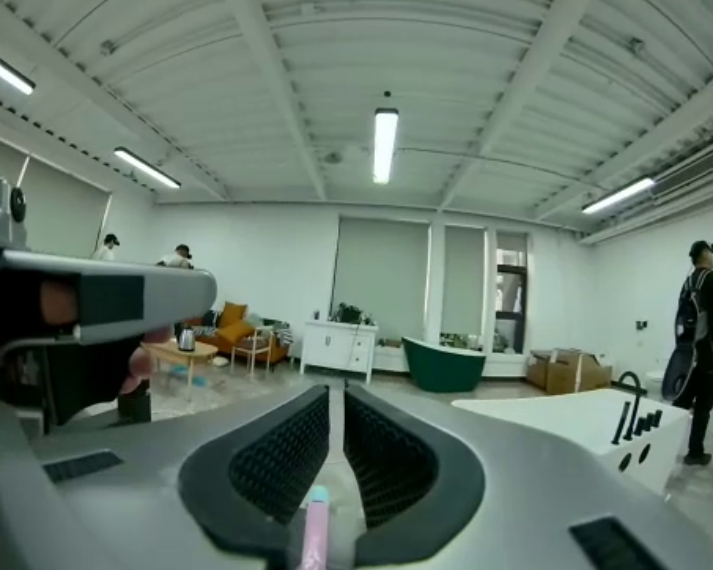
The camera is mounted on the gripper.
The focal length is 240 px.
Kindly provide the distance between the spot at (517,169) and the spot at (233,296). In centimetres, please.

463.5 cm or so.

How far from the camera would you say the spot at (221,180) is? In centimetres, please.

It's about 340.0 cm away.

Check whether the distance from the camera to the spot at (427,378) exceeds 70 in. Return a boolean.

true

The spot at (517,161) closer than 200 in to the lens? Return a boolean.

true

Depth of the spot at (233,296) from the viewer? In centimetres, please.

About 379.9 cm from the camera.

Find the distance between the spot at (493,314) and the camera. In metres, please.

Roughly 3.771 m from the viewpoint.

